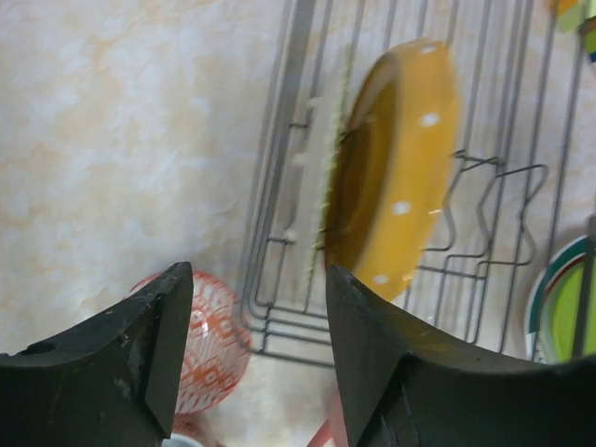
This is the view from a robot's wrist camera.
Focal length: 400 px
[INFO] the rack located at [517, 209] lateral displacement from the fingertips: 263 millimeters to the right.
[INFO] L/R offset from the gripper to the yellow dotted plate located at [393, 169]: 71 millimeters to the right.
[INFO] fingertip approach offset of the rack located at [517, 209]: 190 millimeters.
